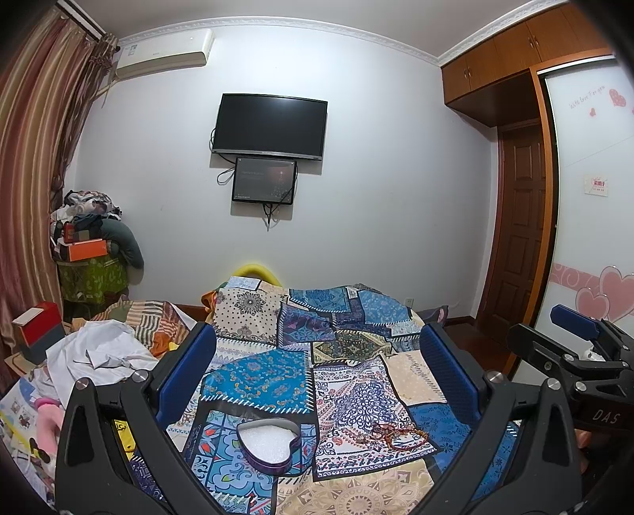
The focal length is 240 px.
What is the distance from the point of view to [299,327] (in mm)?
829

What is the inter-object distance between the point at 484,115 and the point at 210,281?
2733mm

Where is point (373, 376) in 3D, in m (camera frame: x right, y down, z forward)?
(0.112, 0.246, 0.441)

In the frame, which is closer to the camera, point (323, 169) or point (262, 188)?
point (262, 188)

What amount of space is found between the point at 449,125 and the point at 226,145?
1.845 m

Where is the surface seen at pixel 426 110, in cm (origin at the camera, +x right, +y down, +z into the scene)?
(92.1, -122.8, 164.4)

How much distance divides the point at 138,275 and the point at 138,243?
0.243m

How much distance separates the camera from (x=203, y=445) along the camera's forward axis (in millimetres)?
263

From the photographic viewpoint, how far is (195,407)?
345 millimetres

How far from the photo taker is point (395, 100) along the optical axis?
5.208 feet

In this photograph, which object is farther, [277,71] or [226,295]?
[277,71]

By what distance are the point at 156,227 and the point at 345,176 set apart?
139.8cm

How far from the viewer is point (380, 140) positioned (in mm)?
1630

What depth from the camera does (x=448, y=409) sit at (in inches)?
13.45

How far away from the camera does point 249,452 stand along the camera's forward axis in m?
0.247

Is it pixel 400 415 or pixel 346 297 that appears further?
pixel 346 297

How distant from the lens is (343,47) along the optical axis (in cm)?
142.2
